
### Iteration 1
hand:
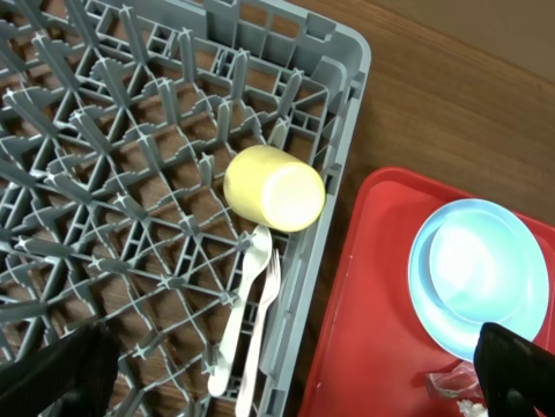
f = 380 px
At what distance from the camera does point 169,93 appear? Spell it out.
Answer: thirty-six centimetres
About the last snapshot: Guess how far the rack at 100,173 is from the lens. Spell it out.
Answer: thirty-seven centimetres
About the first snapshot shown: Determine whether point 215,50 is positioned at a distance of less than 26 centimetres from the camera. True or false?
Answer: false

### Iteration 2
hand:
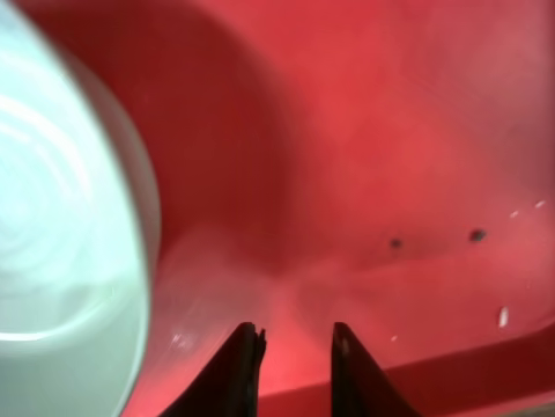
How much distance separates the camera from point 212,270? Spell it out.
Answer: twelve centimetres
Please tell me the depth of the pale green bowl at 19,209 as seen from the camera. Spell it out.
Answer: twelve centimetres
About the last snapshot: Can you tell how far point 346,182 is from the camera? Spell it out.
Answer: eleven centimetres
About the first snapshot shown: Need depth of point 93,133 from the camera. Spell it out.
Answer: thirty-five centimetres
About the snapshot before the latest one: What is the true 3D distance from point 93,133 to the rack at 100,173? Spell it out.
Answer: four centimetres
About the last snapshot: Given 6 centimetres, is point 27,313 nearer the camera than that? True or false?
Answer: false
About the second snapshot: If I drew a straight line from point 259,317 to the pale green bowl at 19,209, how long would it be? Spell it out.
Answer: eight centimetres
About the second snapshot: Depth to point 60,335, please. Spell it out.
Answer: thirteen centimetres
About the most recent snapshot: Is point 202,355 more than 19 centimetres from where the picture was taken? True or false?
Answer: false
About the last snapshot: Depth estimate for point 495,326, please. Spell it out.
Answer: twelve centimetres
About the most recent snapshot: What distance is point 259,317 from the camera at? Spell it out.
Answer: thirteen centimetres
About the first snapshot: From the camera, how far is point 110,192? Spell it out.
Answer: thirty-seven centimetres
